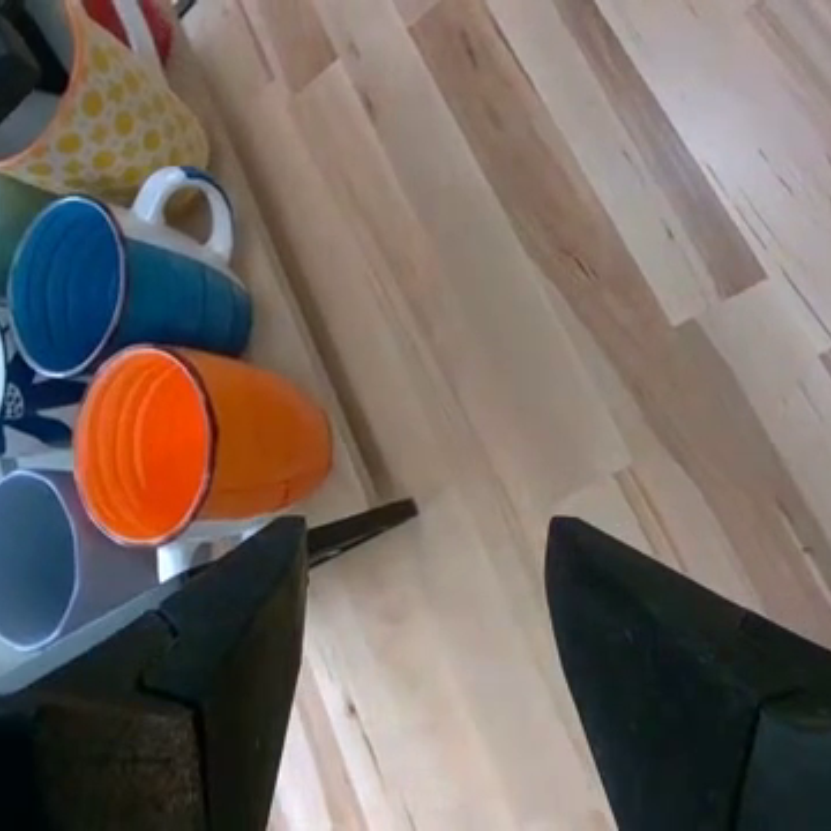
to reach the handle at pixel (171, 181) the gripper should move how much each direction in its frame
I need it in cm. left 10.4, then up 4.2, then forward 27.2
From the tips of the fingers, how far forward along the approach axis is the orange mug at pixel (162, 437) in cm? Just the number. 24.4
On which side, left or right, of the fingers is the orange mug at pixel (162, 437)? left
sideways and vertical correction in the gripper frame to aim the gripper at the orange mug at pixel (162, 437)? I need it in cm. left 11.2, then down 7.6
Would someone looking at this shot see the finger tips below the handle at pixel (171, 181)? yes
